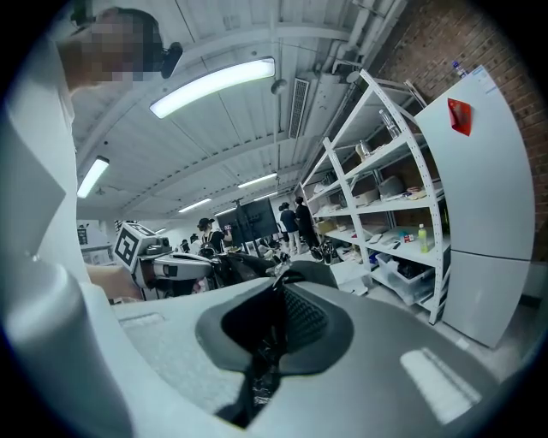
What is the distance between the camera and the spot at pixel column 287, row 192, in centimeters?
561.8 centimeters.
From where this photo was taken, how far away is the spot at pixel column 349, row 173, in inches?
It's roughly 50.5 inches from the lens.
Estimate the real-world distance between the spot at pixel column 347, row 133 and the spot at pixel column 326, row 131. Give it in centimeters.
I'd say 125.8 centimeters.
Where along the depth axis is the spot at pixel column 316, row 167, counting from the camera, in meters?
The camera is 2.102 meters from the spot at pixel column 316, row 167.
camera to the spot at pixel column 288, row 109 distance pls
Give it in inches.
That's 74.4 inches.
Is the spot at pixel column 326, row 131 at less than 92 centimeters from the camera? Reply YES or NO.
NO
